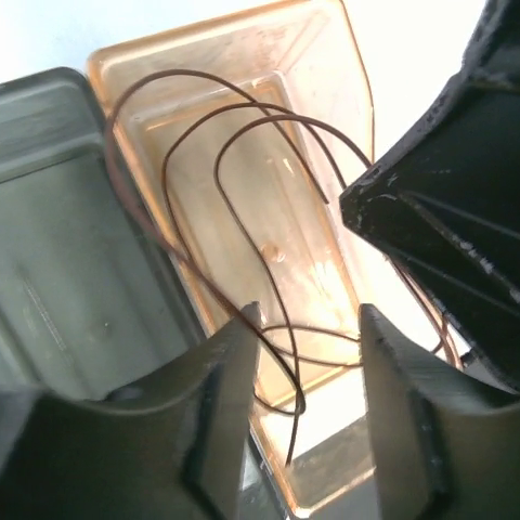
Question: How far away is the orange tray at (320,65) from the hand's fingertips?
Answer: 0.12 m

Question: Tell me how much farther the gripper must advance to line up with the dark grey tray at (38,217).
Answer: 0.04 m

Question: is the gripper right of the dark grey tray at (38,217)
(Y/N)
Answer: Y

